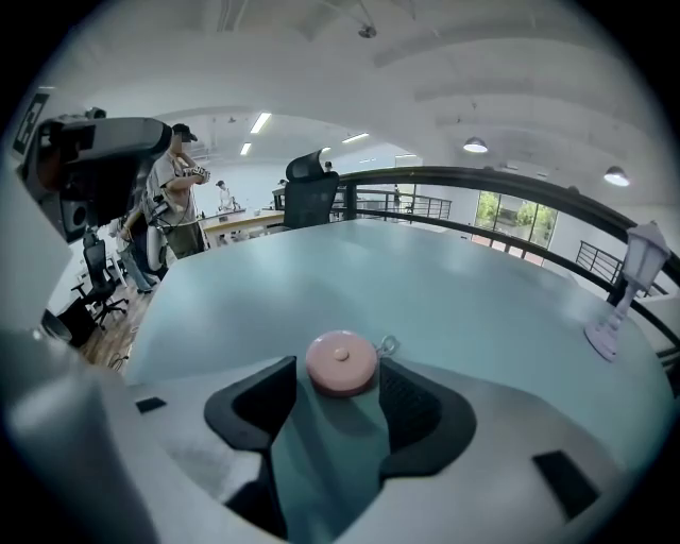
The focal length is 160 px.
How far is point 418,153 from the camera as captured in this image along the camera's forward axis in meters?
3.281

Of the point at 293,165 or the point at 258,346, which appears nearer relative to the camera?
the point at 258,346

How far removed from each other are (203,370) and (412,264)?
0.347m

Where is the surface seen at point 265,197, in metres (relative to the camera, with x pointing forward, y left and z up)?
(5.115, 2.737, 2.860)

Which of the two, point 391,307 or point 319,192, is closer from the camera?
point 391,307

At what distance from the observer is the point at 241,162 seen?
13.543 ft

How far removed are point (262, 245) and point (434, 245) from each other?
1.547 feet

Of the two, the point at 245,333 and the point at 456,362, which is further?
the point at 245,333

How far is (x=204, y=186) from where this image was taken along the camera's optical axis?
3829mm

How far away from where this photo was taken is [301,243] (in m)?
0.415

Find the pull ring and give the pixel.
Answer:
(389, 346)

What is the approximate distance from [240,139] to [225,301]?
599.8 cm

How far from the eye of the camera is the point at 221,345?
134 millimetres

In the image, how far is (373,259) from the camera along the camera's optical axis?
0.319 m

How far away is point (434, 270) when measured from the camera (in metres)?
0.274

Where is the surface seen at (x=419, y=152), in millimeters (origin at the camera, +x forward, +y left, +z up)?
(3281, -2030, 3207)

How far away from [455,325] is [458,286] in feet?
0.328

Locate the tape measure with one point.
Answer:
[342,364]

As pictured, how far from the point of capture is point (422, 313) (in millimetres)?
176
